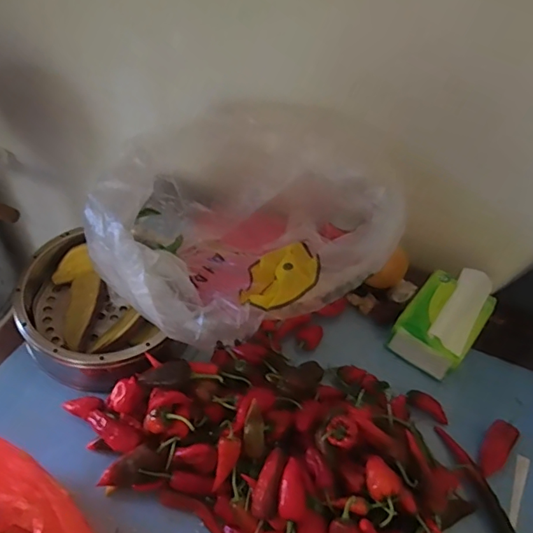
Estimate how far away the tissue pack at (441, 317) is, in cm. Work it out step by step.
Edge pixels: (476, 269), (414, 366)
Physical span ≈ 16.4 cm
Apparent span = √((476 - 414)² + (366 - 269)²) = 115 px
Focal length ≈ 500 px
Depth = focal length · physical span / apparent span = 500 · 16.4 / 115 = 71.3 cm
